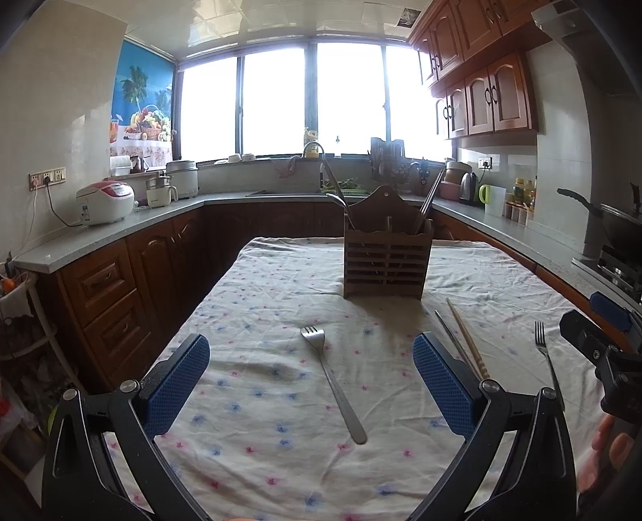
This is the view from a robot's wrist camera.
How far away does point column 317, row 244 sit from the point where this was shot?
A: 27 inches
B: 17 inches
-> A
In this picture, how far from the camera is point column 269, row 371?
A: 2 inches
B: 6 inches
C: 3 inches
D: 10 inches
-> D
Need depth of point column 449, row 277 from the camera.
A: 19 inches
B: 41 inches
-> A
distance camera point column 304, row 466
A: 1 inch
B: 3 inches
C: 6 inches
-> C
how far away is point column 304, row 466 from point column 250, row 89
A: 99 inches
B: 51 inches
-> A
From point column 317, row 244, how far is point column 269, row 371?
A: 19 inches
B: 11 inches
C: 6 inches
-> A
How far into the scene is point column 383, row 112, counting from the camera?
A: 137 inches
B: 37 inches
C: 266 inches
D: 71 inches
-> D
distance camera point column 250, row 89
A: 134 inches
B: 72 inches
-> B
